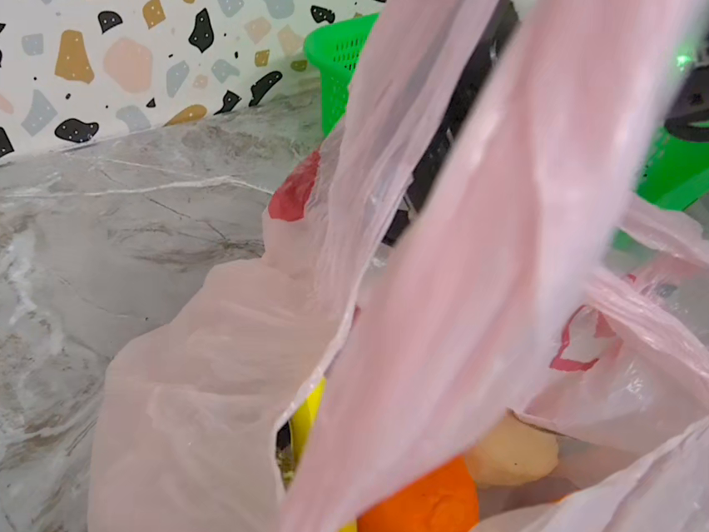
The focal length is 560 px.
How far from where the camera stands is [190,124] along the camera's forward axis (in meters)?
0.627

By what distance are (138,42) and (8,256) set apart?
274mm

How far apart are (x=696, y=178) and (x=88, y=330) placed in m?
0.494

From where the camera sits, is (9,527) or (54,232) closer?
(9,527)

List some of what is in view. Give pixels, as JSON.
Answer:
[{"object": "bag handle", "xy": [557, 130]}]

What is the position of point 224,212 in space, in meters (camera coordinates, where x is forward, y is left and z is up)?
(0.525, 0.128, 0.046)

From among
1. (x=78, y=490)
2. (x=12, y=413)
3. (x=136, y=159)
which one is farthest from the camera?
(x=136, y=159)

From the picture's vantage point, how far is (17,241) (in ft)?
1.430

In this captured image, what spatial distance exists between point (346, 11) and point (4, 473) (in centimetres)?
64.6

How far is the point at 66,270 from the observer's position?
16.80 inches

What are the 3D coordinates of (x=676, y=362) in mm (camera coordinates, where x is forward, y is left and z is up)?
(243, -117, -35)

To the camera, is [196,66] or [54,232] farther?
[196,66]

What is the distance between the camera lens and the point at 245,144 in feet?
2.034

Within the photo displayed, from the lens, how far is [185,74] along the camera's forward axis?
639 mm

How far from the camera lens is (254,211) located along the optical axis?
0.534 metres

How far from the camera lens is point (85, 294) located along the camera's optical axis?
0.414 meters

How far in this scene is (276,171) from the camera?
0.592m

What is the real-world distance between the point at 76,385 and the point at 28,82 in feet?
1.091
